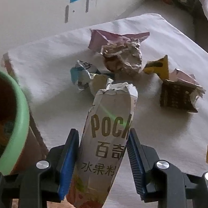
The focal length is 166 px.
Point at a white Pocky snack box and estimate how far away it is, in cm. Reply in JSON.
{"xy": [106, 146], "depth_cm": 10.3}
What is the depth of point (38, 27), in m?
0.553
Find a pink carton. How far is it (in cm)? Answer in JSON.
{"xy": [113, 37], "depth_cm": 33.9}
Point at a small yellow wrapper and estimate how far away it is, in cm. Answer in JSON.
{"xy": [157, 67], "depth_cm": 29.7}
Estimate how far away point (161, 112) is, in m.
0.283
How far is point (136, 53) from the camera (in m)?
0.282
